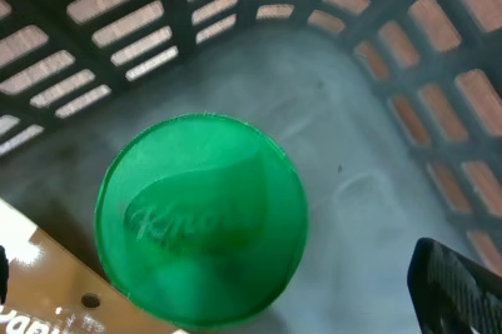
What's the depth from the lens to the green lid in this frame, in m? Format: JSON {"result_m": 0.123}
